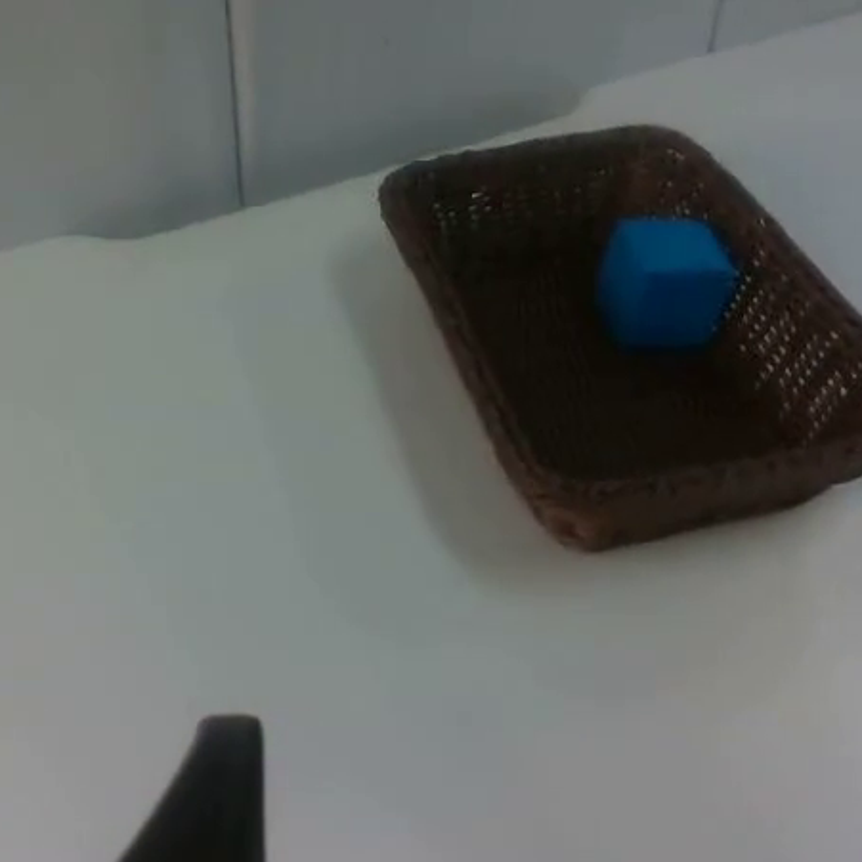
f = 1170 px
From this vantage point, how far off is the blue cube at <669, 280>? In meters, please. 0.605
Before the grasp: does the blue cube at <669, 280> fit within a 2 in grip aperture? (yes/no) No
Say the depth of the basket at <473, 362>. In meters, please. 0.558
